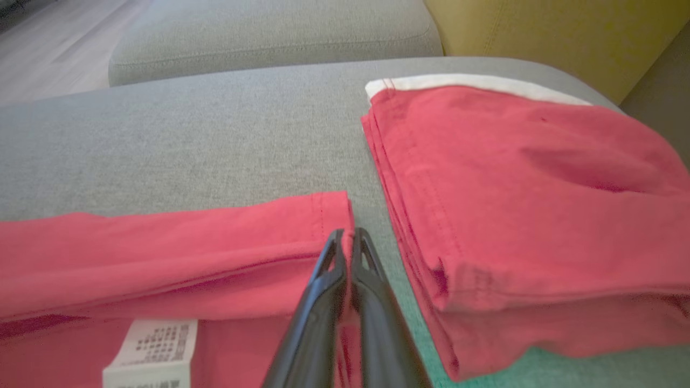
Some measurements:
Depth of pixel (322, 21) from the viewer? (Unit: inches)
It's 15 in away.
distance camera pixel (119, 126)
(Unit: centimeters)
20 cm.
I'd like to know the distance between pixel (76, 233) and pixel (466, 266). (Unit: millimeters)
Around 179 mm.
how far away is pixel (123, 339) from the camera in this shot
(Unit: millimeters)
I'd say 101 mm.
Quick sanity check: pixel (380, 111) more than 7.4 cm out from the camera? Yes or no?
Yes.
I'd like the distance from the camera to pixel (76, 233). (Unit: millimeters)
Close to 125 mm.
